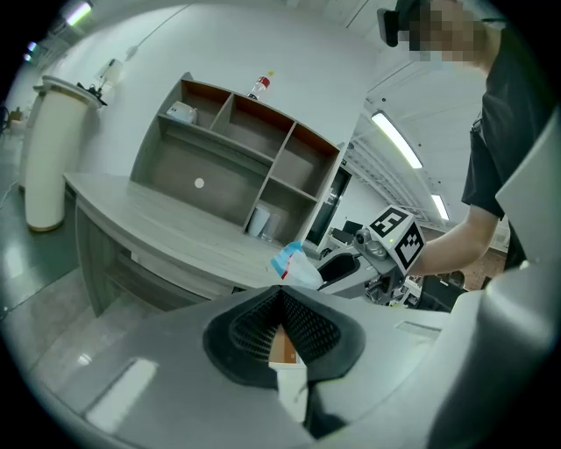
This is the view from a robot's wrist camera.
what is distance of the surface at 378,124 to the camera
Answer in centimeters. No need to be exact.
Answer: The depth is 132 cm.
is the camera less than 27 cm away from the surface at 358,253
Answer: yes
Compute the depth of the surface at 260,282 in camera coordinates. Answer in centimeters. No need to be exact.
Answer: 29 cm, roughly.
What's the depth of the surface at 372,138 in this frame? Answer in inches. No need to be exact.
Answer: It's roughly 82 in from the lens.
